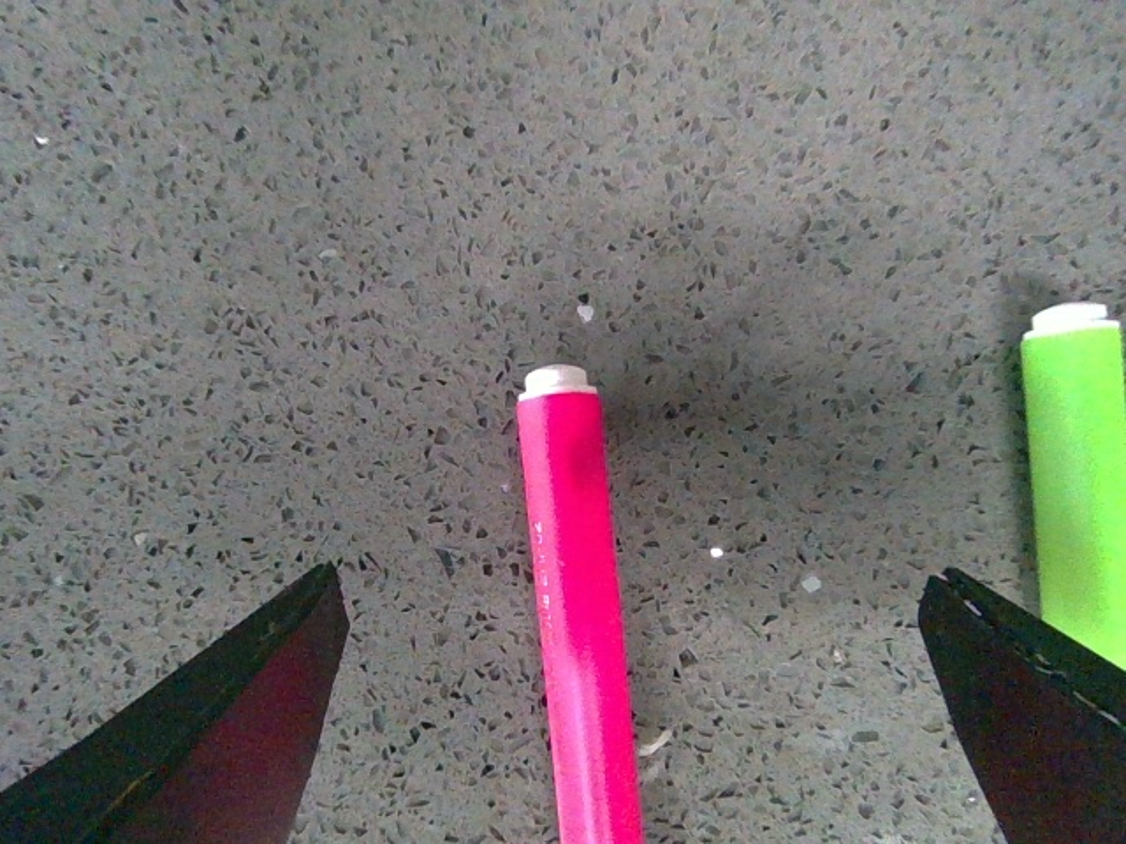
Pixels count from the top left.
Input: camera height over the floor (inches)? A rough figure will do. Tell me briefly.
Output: The lens's height over the floor is 5 inches.
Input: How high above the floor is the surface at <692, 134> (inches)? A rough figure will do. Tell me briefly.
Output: The surface at <692, 134> is 0 inches above the floor.
